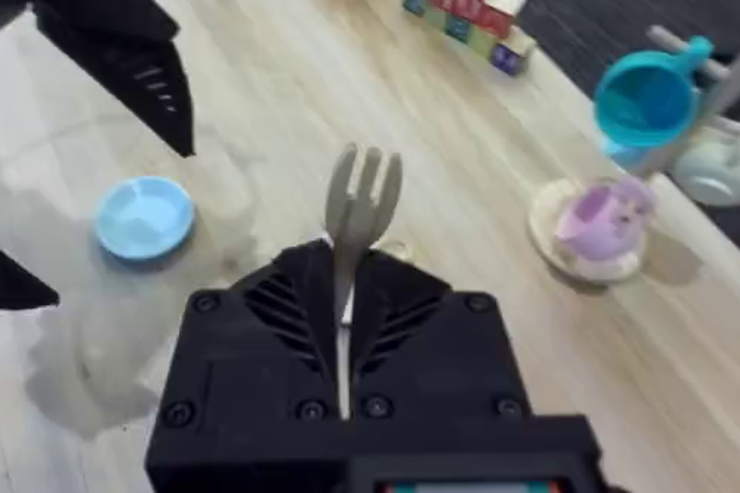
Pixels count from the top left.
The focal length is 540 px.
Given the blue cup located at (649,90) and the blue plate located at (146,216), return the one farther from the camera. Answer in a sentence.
In terms of distance to the camera, between the blue cup located at (649,90) and the blue plate located at (146,216) the larger belongs to the blue plate.
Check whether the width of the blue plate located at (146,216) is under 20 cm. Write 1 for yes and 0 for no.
1
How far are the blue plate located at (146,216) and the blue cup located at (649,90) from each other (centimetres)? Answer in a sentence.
The distance from the blue plate located at (146,216) to the blue cup located at (649,90) is 38.4 cm.
